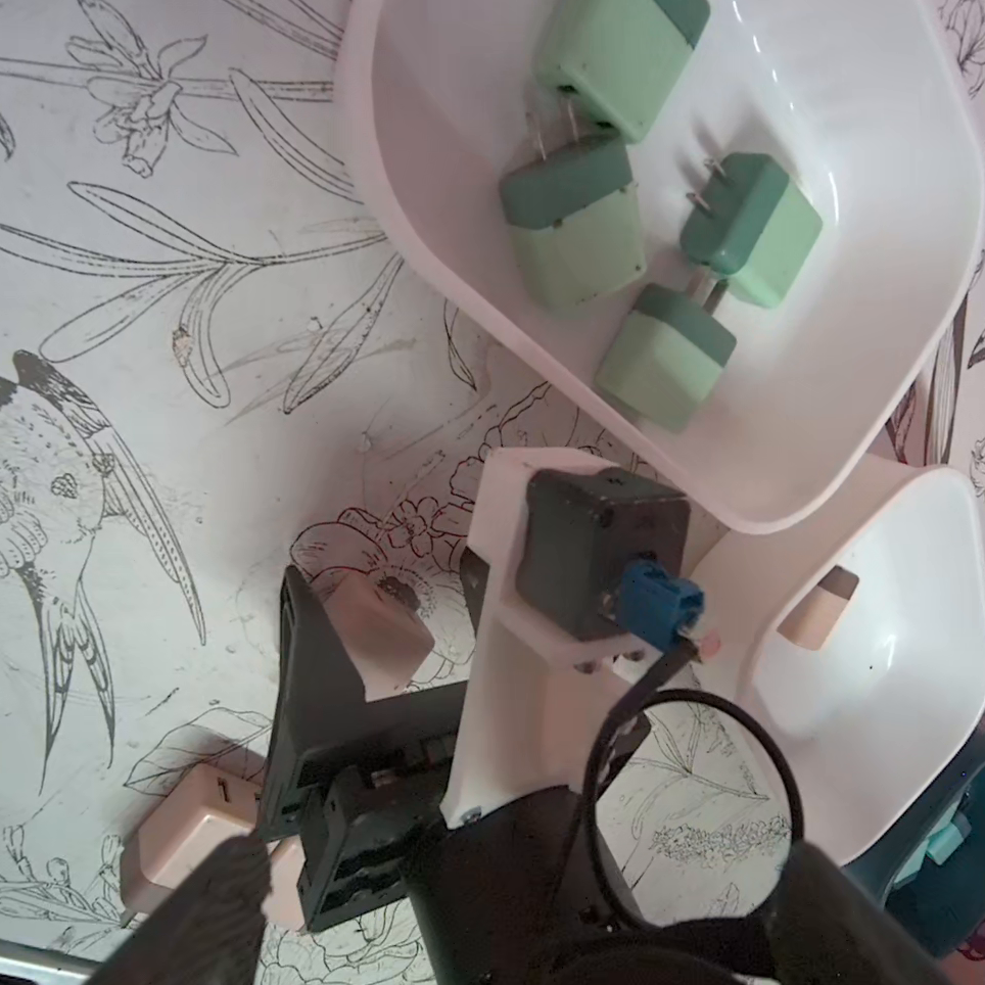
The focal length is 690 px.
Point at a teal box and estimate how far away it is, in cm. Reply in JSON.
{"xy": [568, 199], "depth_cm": 22.8}
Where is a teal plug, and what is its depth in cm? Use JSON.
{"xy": [622, 33], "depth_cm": 21.6}
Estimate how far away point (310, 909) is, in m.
0.200
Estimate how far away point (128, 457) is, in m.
0.220
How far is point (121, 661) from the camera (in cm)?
24.1
